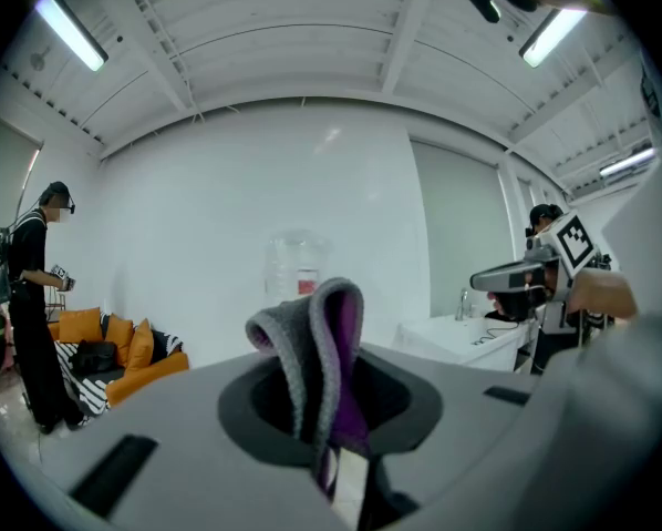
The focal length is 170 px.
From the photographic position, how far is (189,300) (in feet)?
3.23

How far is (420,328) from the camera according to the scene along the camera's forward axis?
3.169 ft

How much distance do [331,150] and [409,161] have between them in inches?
25.69

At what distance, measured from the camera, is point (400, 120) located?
4.019 ft

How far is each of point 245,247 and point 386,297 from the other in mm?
1008

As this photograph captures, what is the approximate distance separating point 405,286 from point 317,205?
0.82m

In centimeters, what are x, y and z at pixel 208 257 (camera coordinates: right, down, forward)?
(-86.5, -5.0, 102.0)

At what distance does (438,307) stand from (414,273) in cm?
44.0

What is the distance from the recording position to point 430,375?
53 mm

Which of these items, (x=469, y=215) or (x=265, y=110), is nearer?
(x=265, y=110)

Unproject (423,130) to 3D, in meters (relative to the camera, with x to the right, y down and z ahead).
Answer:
(0.959, -1.383, 1.292)

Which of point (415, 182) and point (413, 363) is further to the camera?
point (415, 182)

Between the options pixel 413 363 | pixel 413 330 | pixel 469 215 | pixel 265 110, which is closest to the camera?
pixel 413 363

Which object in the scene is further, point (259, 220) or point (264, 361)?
point (259, 220)

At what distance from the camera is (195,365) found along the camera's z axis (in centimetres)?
94.1

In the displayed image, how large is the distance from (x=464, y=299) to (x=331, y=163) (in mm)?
1433

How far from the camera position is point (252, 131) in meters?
1.11

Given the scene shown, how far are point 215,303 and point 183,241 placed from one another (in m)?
0.55

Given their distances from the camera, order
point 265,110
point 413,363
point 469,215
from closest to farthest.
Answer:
point 413,363 < point 265,110 < point 469,215

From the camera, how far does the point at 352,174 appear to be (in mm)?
1128

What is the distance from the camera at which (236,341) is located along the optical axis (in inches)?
39.02

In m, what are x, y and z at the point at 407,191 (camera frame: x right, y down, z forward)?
(0.595, -0.569, 1.151)

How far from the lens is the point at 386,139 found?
118.5 centimetres
